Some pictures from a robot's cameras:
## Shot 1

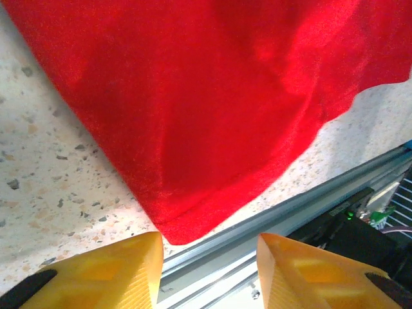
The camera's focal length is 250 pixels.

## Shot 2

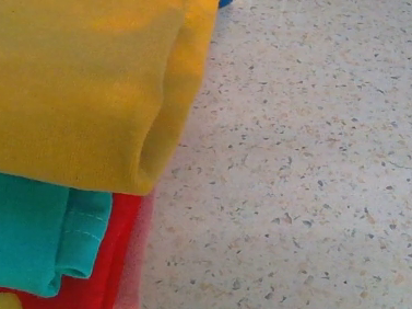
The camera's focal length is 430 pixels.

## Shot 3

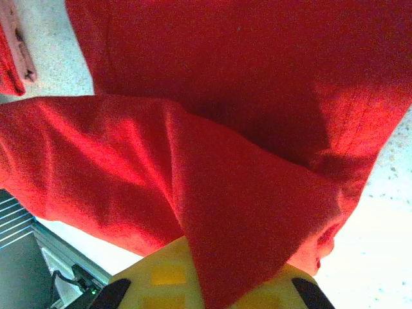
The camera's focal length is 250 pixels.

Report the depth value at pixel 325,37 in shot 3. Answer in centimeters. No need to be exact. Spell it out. Thirteen centimetres
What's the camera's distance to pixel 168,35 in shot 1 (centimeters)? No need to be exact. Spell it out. Eight centimetres
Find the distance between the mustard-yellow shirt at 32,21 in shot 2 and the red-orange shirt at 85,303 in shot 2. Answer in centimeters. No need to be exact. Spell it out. Eight centimetres
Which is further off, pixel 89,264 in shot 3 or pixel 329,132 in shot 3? Pixel 89,264 in shot 3
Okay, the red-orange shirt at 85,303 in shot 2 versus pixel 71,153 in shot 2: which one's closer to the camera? Pixel 71,153 in shot 2
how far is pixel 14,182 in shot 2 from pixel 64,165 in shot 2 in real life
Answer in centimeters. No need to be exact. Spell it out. Three centimetres
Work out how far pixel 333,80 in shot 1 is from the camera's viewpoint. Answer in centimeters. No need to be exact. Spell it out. Fifteen centimetres
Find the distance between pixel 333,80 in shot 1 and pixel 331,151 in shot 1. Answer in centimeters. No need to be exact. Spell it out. Nine centimetres
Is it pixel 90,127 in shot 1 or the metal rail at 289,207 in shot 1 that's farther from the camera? The metal rail at 289,207 in shot 1
